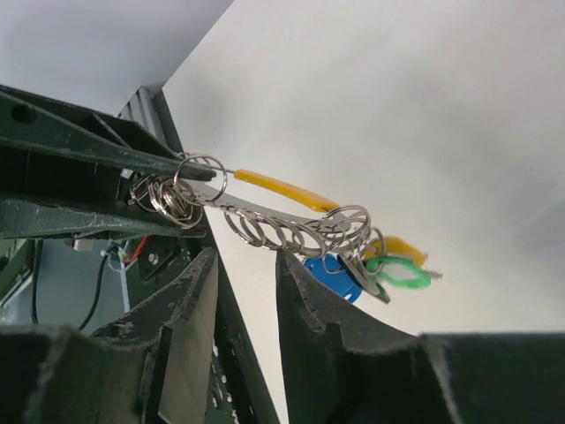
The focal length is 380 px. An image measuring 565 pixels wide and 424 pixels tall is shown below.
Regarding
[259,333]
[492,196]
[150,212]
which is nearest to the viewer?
[150,212]

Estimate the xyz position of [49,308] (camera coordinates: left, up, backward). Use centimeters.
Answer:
(39.5, -16.4, -60.9)

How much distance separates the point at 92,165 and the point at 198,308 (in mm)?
142

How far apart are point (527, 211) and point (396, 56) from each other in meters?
0.19

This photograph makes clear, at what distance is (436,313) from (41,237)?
243 millimetres

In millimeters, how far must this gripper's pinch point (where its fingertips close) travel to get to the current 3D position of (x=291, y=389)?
62

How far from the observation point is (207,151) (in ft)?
1.63

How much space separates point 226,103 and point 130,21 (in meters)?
0.27

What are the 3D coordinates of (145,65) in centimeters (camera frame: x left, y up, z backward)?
(25.2, 26.8, -67.6)

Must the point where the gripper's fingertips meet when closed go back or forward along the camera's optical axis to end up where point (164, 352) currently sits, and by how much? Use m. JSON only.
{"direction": "back", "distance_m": 0.092}

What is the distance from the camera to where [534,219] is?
25.1 centimetres

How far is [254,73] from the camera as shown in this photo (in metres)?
0.49

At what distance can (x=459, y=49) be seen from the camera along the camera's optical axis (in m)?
0.33

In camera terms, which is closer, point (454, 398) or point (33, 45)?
point (454, 398)

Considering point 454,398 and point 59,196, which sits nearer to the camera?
point 454,398

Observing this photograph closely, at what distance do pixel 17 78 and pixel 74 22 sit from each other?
0.468ft

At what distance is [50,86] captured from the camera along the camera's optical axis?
0.64 metres

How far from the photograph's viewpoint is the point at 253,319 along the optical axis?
1.165ft

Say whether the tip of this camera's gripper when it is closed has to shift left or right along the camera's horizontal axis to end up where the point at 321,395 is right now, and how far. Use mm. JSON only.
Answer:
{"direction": "right", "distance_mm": 21}

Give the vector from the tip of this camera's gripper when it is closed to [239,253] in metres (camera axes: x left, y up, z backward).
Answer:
(0.031, -0.027, -0.248)

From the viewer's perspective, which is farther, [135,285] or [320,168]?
[135,285]

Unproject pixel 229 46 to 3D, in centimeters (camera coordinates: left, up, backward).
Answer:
(8.0, 24.5, -55.7)

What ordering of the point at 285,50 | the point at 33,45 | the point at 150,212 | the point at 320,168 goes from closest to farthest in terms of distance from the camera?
the point at 150,212, the point at 320,168, the point at 285,50, the point at 33,45

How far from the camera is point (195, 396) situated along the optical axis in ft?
0.27

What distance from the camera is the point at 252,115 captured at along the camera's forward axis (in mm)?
467

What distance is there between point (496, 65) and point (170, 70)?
0.57 metres

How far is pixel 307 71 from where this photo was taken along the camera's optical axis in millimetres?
432
